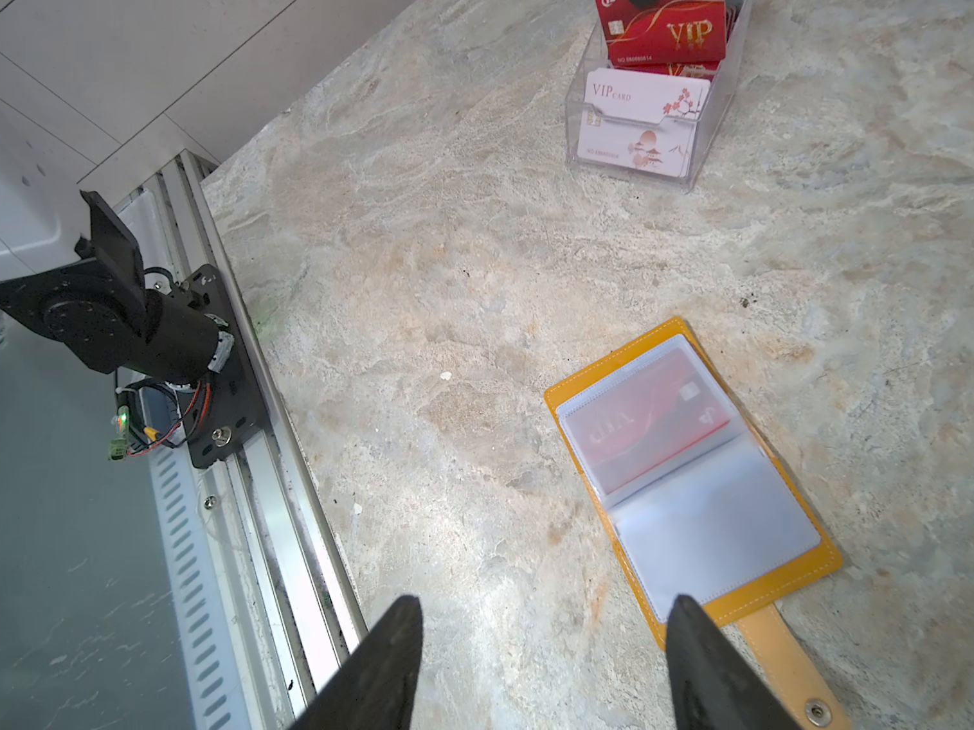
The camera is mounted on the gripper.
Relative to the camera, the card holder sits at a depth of 22.9 cm.
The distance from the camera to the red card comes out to 29.6 cm.
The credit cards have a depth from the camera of 27.0 cm.
